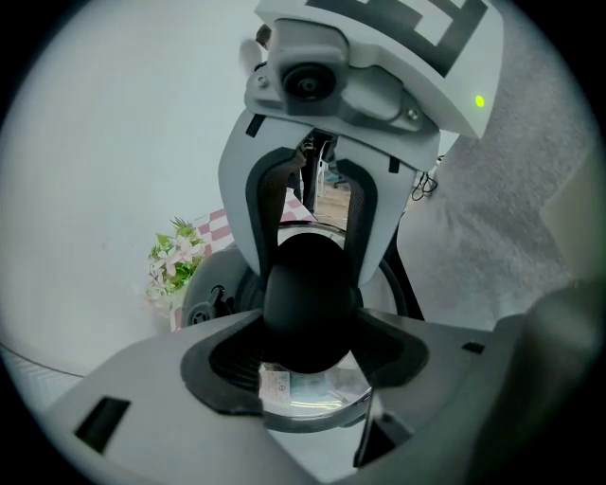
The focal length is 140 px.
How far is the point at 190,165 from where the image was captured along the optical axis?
0.52 metres

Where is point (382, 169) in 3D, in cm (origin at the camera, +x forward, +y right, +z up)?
(5.9, 3.7, 3.4)

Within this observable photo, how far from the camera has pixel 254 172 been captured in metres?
0.07

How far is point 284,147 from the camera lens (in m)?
0.06

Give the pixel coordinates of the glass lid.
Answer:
[313,397]

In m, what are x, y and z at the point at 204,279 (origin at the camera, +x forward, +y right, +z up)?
(0.117, -0.096, -0.038)

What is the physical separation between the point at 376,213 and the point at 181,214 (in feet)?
2.55

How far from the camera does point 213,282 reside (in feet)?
0.38

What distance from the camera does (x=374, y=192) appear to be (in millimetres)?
65

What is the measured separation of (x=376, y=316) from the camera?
0.08 metres

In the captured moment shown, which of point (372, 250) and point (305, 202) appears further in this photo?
point (305, 202)

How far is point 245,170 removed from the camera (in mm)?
65

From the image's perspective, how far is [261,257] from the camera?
90mm

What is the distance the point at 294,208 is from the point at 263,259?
519 millimetres

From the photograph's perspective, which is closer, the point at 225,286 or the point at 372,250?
the point at 372,250

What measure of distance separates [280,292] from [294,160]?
8.7 centimetres

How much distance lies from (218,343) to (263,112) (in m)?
0.10
